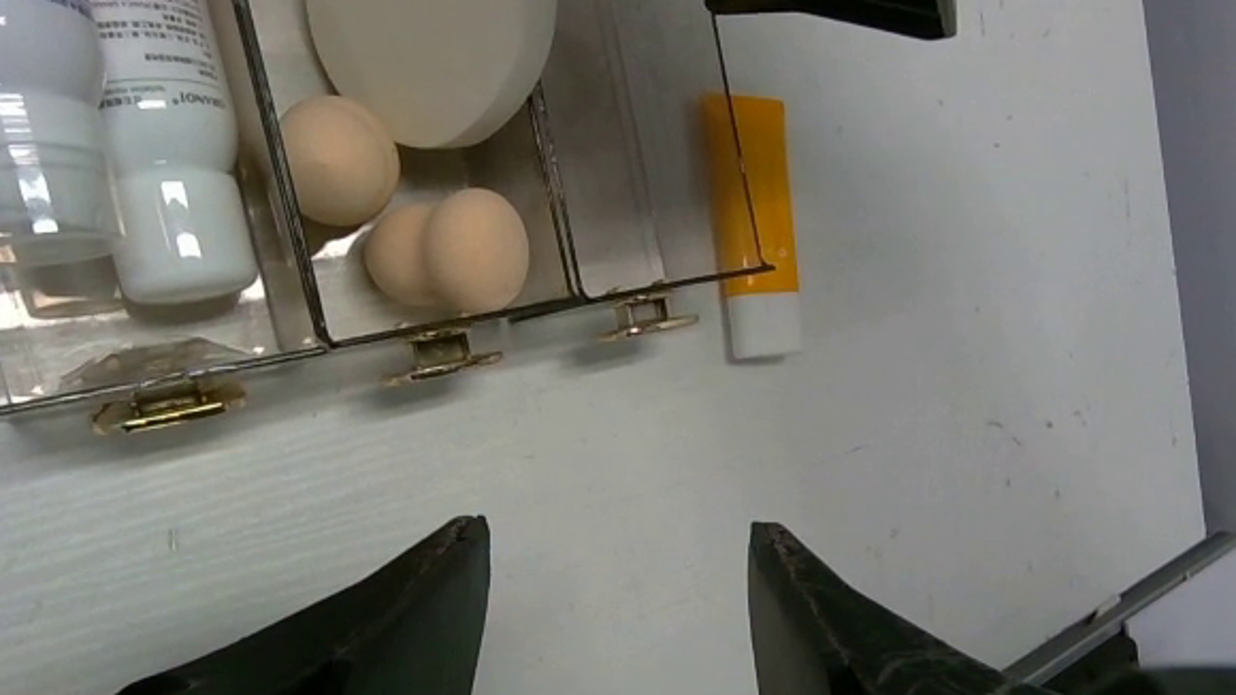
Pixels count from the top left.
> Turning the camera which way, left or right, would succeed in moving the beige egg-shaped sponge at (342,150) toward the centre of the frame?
left
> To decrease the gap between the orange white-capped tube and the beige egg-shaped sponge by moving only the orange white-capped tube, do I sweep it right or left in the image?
left
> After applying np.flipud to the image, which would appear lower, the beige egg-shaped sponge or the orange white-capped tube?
the beige egg-shaped sponge
